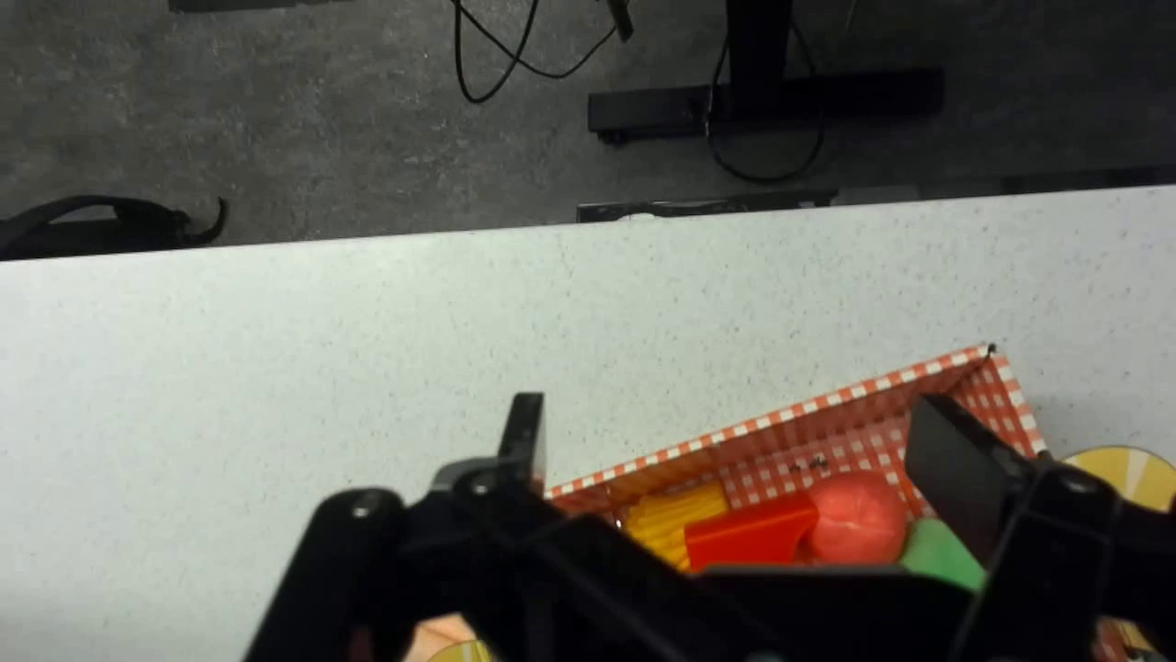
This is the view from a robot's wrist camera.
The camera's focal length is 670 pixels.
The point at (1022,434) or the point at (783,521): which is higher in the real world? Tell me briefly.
The point at (1022,434) is higher.
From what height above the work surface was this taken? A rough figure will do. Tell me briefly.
It's 41cm up.
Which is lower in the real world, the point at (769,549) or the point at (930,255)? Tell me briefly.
The point at (930,255) is lower.
